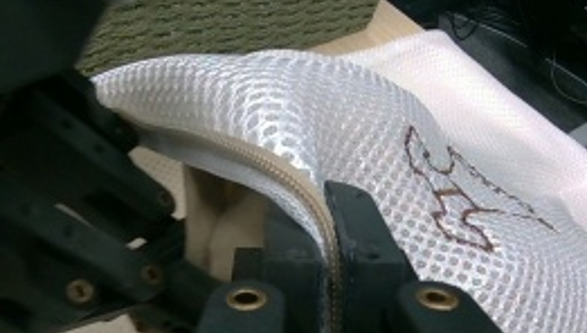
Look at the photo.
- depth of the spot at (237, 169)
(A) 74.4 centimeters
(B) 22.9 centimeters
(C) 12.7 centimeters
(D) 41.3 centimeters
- C
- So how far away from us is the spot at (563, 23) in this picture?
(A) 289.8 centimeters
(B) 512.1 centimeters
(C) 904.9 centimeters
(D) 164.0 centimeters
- D
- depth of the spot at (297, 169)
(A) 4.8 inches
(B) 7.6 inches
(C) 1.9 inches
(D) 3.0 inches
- A
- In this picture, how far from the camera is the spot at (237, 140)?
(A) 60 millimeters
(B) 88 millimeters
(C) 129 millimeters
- C
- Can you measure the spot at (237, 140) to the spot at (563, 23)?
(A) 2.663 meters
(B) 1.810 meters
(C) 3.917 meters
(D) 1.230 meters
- B
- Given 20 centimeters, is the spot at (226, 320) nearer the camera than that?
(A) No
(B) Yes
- B
